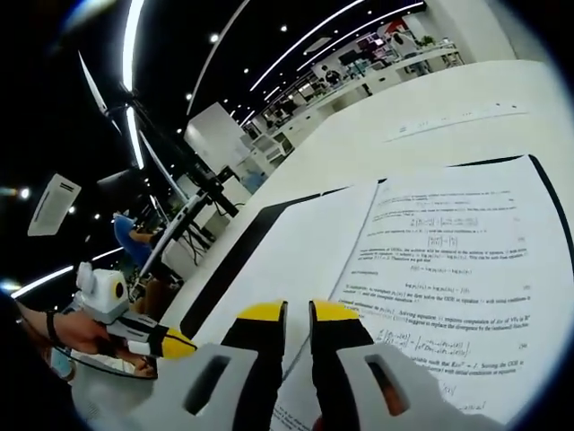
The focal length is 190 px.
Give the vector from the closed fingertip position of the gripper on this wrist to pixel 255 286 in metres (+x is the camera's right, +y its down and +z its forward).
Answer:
(-0.051, 0.020, 0.092)

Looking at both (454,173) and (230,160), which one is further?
(230,160)

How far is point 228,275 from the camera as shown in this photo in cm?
30.0

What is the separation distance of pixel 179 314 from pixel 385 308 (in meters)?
0.405

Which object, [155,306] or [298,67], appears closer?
[155,306]

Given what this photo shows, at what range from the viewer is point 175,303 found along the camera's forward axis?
38.9cm

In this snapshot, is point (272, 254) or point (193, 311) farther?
point (193, 311)

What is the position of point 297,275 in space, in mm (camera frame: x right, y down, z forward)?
(3, 55, 182)

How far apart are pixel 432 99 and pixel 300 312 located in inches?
18.97

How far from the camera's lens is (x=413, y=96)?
356 mm

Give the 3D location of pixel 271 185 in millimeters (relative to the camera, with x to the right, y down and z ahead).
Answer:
(-67, -101, 549)

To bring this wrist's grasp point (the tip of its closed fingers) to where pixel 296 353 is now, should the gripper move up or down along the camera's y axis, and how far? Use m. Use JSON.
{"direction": "down", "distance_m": 0.034}

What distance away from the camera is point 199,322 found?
24.2 cm

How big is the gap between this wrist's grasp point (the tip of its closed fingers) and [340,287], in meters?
0.034

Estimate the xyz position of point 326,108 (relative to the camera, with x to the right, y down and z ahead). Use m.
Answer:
(0.465, -1.582, 2.334)

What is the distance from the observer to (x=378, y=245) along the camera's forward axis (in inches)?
5.51

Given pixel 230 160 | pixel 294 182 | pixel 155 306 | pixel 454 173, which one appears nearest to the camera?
pixel 454 173

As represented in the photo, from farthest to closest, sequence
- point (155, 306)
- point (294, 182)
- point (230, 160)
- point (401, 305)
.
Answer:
point (230, 160)
point (155, 306)
point (294, 182)
point (401, 305)

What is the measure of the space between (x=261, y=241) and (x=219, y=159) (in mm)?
4451

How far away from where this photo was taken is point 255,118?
190.46 inches

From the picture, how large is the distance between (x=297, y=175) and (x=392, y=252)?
0.352 meters

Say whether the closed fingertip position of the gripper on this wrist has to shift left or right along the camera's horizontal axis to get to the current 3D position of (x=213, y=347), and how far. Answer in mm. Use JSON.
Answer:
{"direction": "left", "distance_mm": 33}

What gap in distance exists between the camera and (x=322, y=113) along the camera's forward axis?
227.9 cm

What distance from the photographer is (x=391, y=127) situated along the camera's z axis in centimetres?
30.4

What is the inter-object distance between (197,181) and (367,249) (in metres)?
0.556

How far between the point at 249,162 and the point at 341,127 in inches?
146.64

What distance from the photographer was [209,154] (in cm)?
413.4
